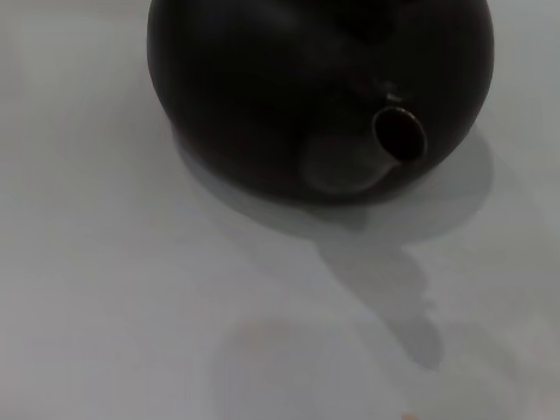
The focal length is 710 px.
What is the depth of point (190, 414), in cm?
20.6
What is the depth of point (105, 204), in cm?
25.8
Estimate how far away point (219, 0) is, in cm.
22.5
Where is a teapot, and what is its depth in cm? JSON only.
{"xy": [274, 50], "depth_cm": 21.6}
